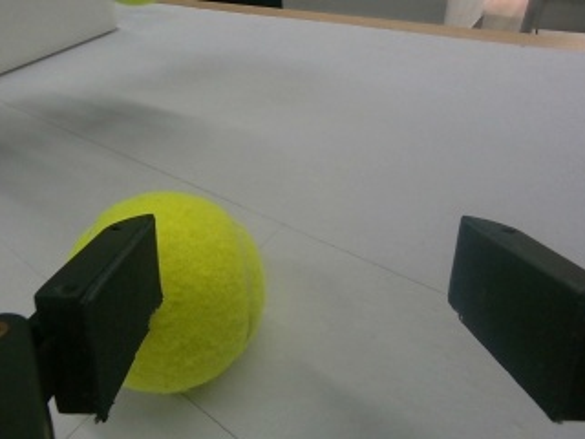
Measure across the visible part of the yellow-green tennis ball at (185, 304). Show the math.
Physical size ≈ 6.2 cm
Opposite edges: (144, 195), (213, 376)
Size in pixels = √((213 − 144)² + (376 − 195)²) = 194 px
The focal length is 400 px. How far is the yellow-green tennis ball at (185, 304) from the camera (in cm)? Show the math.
Distance = focal length × physical size / size in pixels = 400 × 6.2 / 194 = 12.8 cm
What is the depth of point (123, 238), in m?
0.08
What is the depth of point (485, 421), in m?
0.13
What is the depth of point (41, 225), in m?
0.23
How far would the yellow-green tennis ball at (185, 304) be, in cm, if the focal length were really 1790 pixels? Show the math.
Distance = focal length × physical size / size in pixels = 1790 × 6.2 / 194 = 57.2 cm
